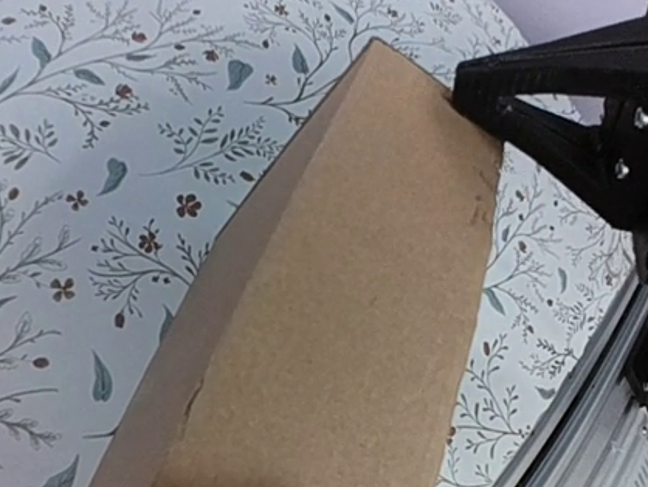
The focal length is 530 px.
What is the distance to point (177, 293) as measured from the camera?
0.292 m

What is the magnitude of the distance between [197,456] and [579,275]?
1.588 feet

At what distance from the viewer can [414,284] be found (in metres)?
0.133

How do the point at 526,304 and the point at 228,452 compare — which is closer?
the point at 228,452

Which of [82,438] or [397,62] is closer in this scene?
[397,62]

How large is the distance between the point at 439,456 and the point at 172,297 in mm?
210

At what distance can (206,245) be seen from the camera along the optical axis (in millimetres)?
313

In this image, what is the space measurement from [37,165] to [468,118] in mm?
243

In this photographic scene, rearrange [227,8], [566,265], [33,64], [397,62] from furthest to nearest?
[566,265]
[227,8]
[33,64]
[397,62]

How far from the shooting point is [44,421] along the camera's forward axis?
0.231m

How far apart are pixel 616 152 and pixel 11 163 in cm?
30.4

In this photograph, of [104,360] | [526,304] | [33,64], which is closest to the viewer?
[104,360]

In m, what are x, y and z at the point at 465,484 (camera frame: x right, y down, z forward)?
(0.099, 0.166, 0.332)

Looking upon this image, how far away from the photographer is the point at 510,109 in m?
0.167

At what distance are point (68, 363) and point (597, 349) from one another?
0.455 m

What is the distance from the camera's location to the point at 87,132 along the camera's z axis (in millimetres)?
304

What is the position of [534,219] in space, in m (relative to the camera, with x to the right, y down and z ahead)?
(0.202, -0.024, 0.483)

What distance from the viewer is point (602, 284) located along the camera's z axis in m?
0.505

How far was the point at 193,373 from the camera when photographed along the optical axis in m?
0.112

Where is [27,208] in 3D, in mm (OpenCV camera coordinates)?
(-168, -21, 267)

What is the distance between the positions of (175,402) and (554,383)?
389 mm

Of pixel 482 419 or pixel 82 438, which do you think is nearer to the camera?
pixel 82 438

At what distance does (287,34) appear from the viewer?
0.421m
